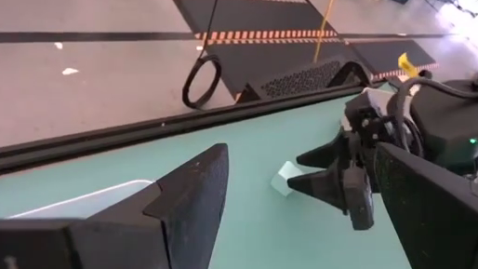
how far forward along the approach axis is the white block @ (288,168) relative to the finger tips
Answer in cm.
25.9
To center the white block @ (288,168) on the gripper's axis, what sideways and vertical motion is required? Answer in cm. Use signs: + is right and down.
[0.9, 16.1]
